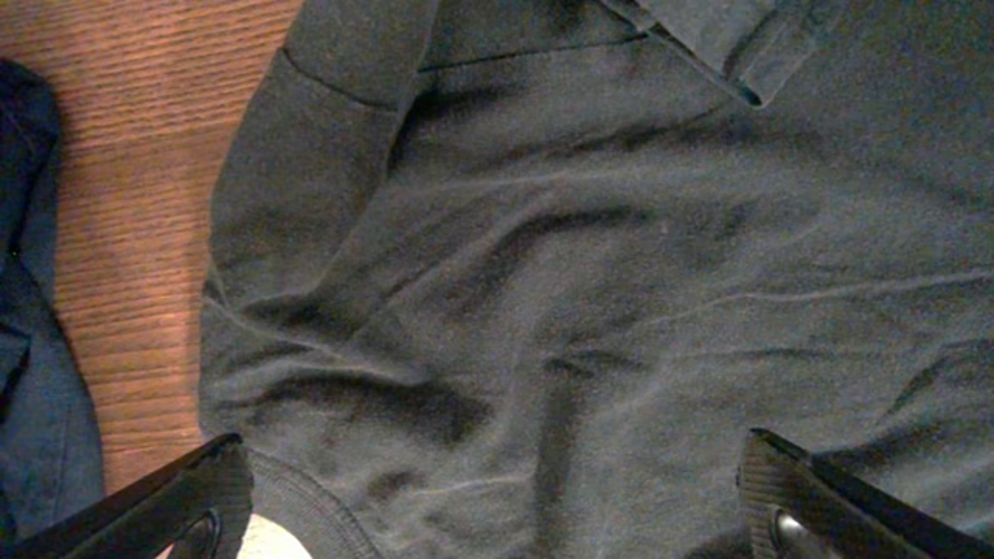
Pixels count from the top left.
[request] Would the dark garment near (50, 437) sit on the right once the photo is rotated through 180 degrees?
[reply] yes
[request] Is a small rightward camera yaw a good way to centre the dark garment near (50, 437)?
[reply] no
